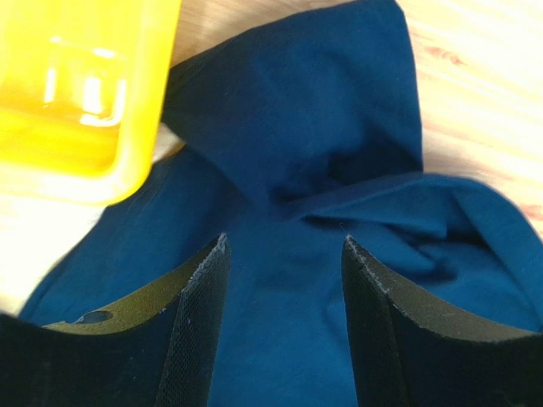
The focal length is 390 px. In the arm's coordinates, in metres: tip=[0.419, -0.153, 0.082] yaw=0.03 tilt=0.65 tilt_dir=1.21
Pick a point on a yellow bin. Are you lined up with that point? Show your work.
Yellow bin: at (35, 55)
Where the gripper would land, going straight down: (251, 199)
Error right in the image ~ -0.094 m
Error up in the image ~ 0.072 m
Image right, in the arm's axes = (cos(yaw), sin(yaw)) = (cos(0.03), sin(0.03)) = (1.000, 0.030)
Image up, in the arm's axes = (-sin(yaw), cos(yaw)) = (-0.030, 1.000)
Move = error right * image right + error up * image up = -0.094 * (1.000, 0.030) + 0.072 * (-0.030, 1.000) = (-0.096, 0.069) m
New position = tip + move = (0.419, -0.153) + (-0.096, 0.069) = (0.323, -0.084) m
Distance to move = sqrt((-0.096)**2 + 0.069**2) = 0.118 m
Lined up (within 0.02 m)? 0.118 >= 0.02, so no
